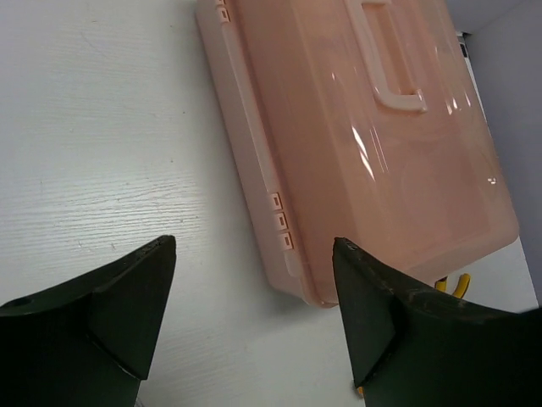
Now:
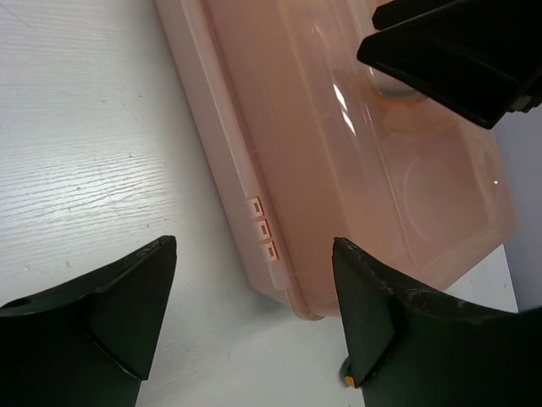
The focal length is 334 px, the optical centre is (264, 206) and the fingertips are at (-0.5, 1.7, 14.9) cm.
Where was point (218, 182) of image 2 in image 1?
[244, 187]
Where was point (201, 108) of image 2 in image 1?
[234, 122]
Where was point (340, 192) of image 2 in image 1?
[347, 186]
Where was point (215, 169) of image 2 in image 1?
[243, 174]
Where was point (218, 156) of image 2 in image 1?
[245, 161]
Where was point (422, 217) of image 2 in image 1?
[422, 214]
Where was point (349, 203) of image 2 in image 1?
[354, 195]
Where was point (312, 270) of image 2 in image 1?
[323, 258]
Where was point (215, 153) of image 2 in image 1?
[243, 159]
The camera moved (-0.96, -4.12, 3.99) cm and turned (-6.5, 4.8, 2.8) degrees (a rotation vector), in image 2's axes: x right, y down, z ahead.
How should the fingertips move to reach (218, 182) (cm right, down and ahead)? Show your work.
Same point in image 1: (244, 187)
Lens distortion: small
With the camera's turn undone = (244, 187) rotated by (6.5, -4.8, -2.8) degrees = (213, 150)
Shift in y = 150 - 182 = -32 px
Pixels from centre = 150 - 206 = -56 px
Depth = (focal length * move down - pixels from centre * move ahead) / shift = (334 * (-4.12) - (-56) * 3.99) / (-32) = (-1376.08 - (-223.44)) / (-32) = -1152.64 / (-32) = 36.0 cm
Right of the camera = (x - centre x) * depth / focal length = (218 - 264) * 36.0 / 334 = -5.0 cm
Down from the camera = (y - centre y) * depth / focal length = (182 - 206) * 36.0 / 334 = -2.6 cm
Offset = (right, down, depth) - fingertips = (-5.0, -2.6, 36.0) - (-0.5, 1.7, 14.9) = (-4.5, -4.3, 21.1) cm
Between the fingers? no
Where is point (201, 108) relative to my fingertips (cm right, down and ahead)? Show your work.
Same point in image 1: (234, 122)
Lens distortion: small
With the camera's turn undone = (234, 122) rotated by (6.5, -4.8, -2.8) degrees = (199, 81)
Shift in y = 81 - 108 = -27 px
Pixels from centre = 81 - 206 = -125 px
Depth = (focal length * move down - pixels from centre * move ahead) / shift = (334 * (-4.12) - (-125) * 3.99) / (-27) = (-1376.08 - (-498.75)) / (-27) = -877.33 / (-27) = 32.5 cm
Right of the camera = (x - centre x) * depth / focal length = (201 - 264) * 32.5 / 334 = -6.1 cm
Down from the camera = (y - centre y) * depth / focal length = (108 - 206) * 32.5 / 334 = -9.5 cm
Offset = (right, down, depth) - fingertips = (-6.1, -9.5, 32.5) - (-0.5, 1.7, 14.9) = (-5.6, -11.2, 17.6) cm
Between the fingers? no
